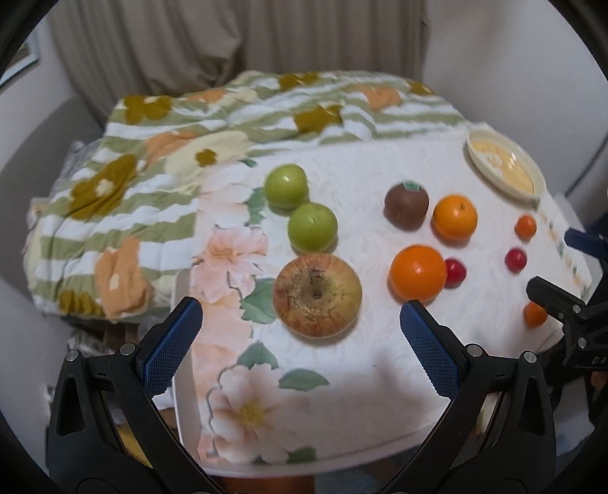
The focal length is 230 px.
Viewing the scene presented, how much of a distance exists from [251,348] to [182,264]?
0.365 m

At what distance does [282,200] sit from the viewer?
0.265 m

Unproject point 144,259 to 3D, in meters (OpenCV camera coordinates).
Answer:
(-0.390, 0.066, 0.482)

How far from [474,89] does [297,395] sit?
1.340 m

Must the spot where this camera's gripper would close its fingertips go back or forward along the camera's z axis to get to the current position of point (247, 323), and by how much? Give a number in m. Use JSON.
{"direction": "forward", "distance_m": 0.082}

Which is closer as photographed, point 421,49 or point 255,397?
point 255,397

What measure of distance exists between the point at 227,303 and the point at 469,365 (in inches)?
8.60

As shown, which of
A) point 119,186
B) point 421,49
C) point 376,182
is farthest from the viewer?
point 421,49

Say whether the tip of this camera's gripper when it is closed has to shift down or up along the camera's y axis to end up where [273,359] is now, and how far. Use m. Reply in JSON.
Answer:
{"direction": "down", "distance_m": 0.081}

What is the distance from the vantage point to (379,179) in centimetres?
31.4

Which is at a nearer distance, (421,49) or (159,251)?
(159,251)

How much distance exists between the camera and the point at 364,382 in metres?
0.172

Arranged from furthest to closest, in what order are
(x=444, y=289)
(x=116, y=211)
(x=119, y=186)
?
1. (x=119, y=186)
2. (x=116, y=211)
3. (x=444, y=289)

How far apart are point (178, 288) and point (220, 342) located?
0.220 ft

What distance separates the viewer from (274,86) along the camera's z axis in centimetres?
94.1

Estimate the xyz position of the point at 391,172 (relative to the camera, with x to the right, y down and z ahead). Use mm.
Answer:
(131, -90, 322)

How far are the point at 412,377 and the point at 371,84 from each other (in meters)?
1.187

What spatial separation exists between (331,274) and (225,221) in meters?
0.171

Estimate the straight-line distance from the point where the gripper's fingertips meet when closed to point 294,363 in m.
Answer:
0.101

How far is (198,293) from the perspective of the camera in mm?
227

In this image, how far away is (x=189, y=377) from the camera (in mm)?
178

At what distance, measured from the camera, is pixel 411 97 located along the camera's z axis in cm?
86.2

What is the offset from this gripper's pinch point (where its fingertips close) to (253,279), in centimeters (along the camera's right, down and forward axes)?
(-5.1, 1.4, 10.9)

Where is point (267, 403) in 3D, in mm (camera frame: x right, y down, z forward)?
(-31, 152, 166)

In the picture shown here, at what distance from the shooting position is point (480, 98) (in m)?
0.742

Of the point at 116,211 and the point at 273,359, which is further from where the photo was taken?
the point at 116,211

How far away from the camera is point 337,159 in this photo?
0.343 metres
